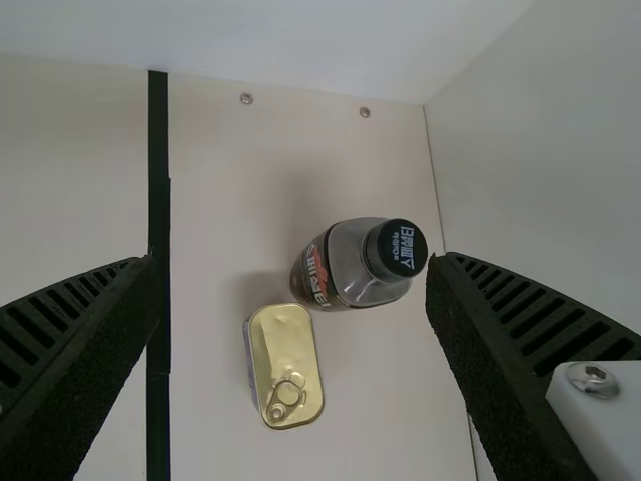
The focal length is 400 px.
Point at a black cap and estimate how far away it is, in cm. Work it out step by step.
Location: (395, 253)
Edges: (368, 264), (423, 237)
Size in pixels = √((423 - 368)² + (264 - 237)²) = 61 px
Physical size ≈ 4.1 cm
Depth = focal length · physical size / size in pixels = 400 · 4.1 / 61 = 26.9 cm
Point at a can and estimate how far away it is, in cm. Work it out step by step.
Location: (285, 383)
Edges: (273, 304), (292, 427)
Size in pixels = √((292 - 273)² + (427 - 304)²) = 124 px
Physical size ≈ 9.9 cm
Depth = focal length · physical size / size in pixels = 400 · 9.9 / 124 = 31.9 cm
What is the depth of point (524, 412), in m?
0.062
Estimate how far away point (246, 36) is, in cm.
36.0
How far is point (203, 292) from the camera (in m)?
0.361
